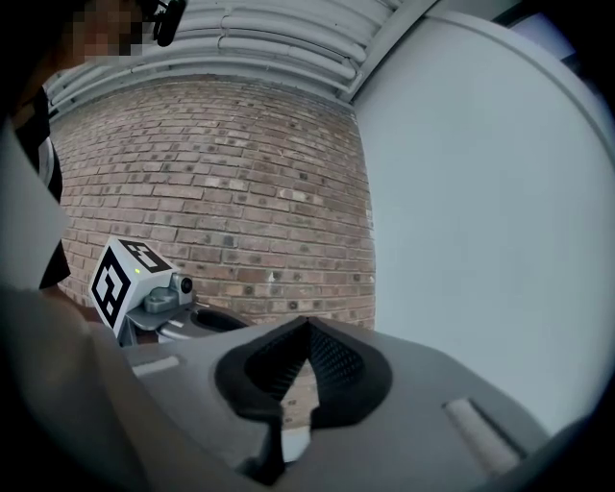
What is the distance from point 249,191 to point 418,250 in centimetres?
74.4

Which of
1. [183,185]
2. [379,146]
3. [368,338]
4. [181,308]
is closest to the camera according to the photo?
[368,338]

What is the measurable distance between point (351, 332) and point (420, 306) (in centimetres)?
60.4

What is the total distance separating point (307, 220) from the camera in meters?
0.635

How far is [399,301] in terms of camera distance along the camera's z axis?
0.573 metres

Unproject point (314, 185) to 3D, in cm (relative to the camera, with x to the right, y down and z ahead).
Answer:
(3.0, -29.4, 67.9)

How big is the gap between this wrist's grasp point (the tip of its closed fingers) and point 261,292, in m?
0.462

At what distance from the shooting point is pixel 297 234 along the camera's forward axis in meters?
0.606

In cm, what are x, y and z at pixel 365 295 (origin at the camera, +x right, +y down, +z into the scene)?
(28.8, 25.0, 68.5)

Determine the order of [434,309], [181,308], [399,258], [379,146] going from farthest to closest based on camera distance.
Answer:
[379,146], [399,258], [434,309], [181,308]

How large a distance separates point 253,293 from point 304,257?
0.247m

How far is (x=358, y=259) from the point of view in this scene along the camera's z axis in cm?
70.2

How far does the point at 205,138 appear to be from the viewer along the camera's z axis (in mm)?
513

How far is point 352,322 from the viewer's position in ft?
2.083

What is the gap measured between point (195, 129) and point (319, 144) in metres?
0.677

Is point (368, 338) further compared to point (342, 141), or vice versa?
point (342, 141)

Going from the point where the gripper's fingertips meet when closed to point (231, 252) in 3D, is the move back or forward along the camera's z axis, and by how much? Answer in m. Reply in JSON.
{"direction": "forward", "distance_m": 0.394}

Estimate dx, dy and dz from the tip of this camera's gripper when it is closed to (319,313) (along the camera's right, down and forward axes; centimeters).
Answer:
(5.4, 23.6, 47.8)

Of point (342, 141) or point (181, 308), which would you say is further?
point (342, 141)

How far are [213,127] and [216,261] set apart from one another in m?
0.678

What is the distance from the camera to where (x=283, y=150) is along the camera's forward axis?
65.2 cm

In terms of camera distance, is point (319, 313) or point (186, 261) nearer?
point (186, 261)

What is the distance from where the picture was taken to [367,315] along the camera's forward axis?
67.2cm

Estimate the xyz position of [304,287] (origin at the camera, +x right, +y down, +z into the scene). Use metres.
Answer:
(-0.018, 0.171, 0.580)

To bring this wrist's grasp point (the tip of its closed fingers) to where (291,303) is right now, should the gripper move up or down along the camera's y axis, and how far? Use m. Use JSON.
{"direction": "down", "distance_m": 0.174}

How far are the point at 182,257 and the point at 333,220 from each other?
0.656 m

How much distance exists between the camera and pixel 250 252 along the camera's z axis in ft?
1.727
